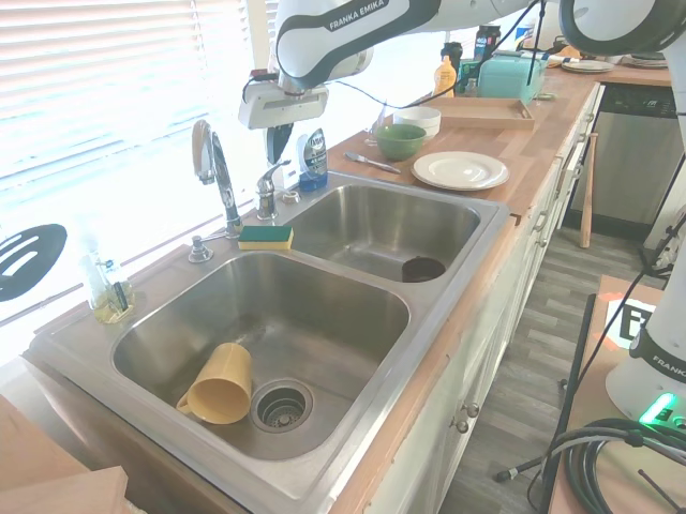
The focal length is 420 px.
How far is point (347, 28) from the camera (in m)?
0.573
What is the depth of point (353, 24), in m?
0.568
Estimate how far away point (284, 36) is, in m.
0.614
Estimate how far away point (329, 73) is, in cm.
62.6
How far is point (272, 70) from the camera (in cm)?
75.1
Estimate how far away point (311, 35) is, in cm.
59.5
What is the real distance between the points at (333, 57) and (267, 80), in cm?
19.4
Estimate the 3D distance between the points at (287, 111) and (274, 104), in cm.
3.8
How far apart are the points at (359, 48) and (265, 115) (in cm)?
25.6
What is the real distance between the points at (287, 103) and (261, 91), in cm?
7.8
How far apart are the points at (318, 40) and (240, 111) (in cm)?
22.9
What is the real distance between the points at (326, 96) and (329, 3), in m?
0.203
